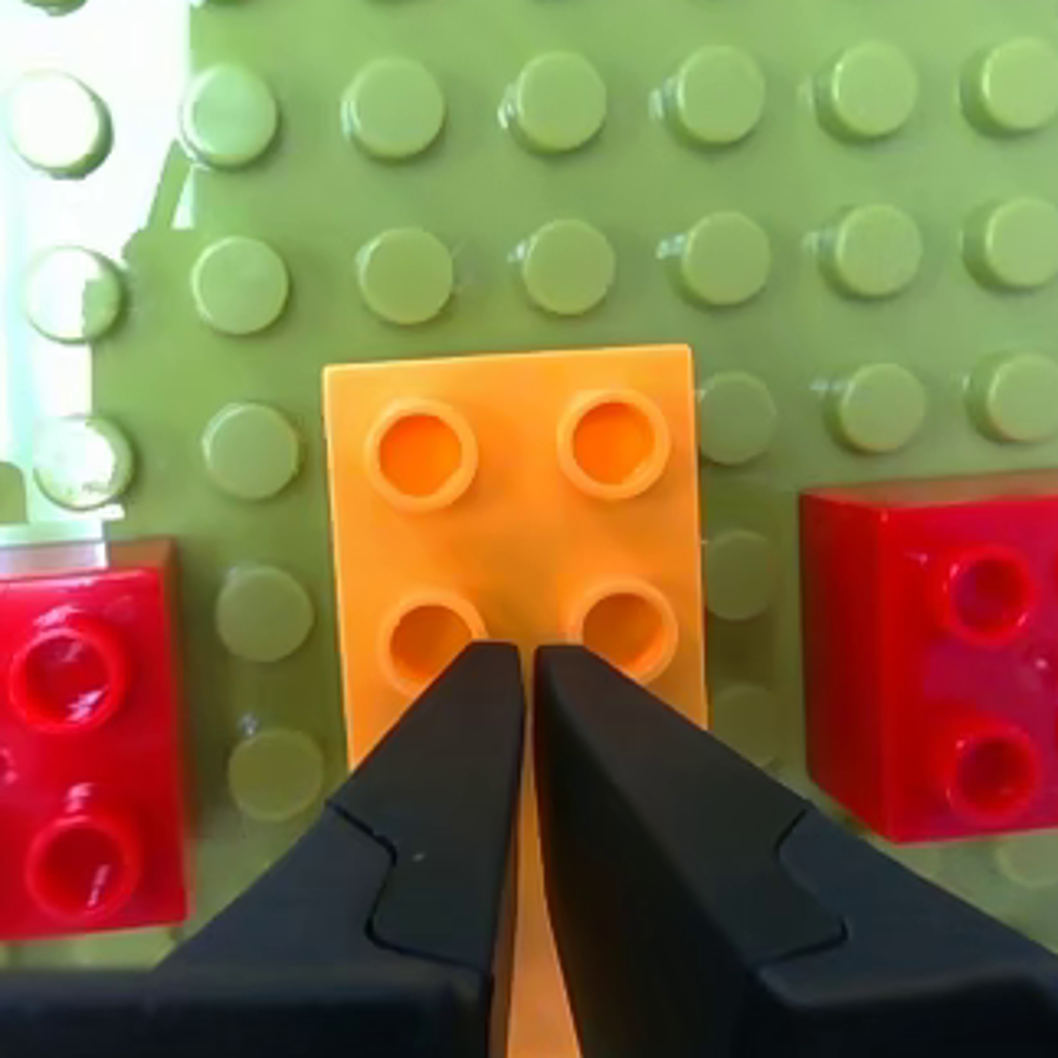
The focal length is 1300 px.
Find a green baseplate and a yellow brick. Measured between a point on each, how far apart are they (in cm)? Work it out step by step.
Green baseplate: at (666, 8), depth ≈ 12.6 cm
Yellow brick: at (515, 450), depth ≈ 11.1 cm
Difference across the image ≈ 4.6 cm
Depth difference = 12.6 − 11.1 = 1.5 cm
Total distance = √(difference across the image² + depth difference²) = √(4.6² + 1.5²) = 4.8 cm
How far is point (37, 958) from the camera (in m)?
0.127
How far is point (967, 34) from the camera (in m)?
0.129
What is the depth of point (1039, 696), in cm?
11.9
